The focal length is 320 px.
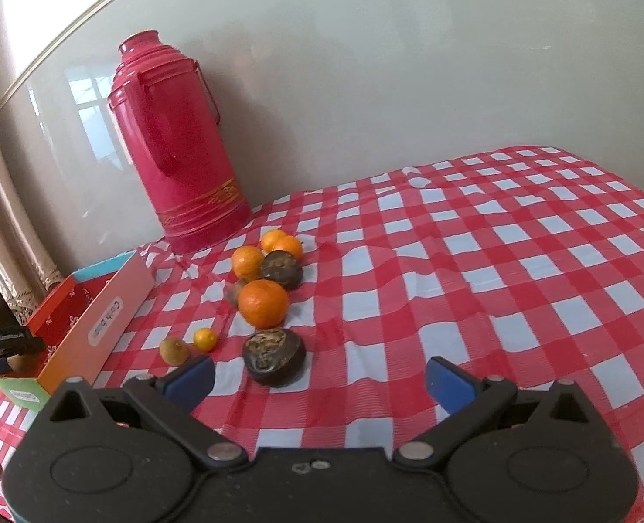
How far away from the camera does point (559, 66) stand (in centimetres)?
40.0

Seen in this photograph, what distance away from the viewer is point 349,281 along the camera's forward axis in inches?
11.40

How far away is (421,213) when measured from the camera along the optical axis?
0.362 meters

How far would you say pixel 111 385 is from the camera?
250 mm

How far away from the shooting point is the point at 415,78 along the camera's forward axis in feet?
1.506

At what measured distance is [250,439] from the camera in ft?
0.572

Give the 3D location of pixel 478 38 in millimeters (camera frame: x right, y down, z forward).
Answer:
(263, -384, 407)

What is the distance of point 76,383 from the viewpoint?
0.227ft

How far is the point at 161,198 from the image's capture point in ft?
1.399

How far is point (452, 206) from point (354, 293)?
17.6 centimetres

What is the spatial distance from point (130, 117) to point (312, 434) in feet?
1.440

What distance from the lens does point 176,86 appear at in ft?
1.199

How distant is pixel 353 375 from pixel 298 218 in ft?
0.966

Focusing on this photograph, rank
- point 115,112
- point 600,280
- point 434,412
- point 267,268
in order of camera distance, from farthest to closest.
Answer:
point 115,112
point 267,268
point 600,280
point 434,412

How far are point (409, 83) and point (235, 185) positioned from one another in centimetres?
32.8

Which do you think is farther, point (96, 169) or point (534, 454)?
point (96, 169)

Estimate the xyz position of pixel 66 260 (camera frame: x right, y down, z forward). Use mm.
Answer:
(-680, -15, 670)

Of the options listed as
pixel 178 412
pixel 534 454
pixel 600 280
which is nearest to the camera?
pixel 534 454

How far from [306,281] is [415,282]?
10.6 cm

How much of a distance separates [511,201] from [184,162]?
1.382ft

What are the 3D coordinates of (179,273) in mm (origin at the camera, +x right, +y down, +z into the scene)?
(-192, 14, 411)

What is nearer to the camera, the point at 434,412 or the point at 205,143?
the point at 434,412

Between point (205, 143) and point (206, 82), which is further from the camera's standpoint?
point (206, 82)
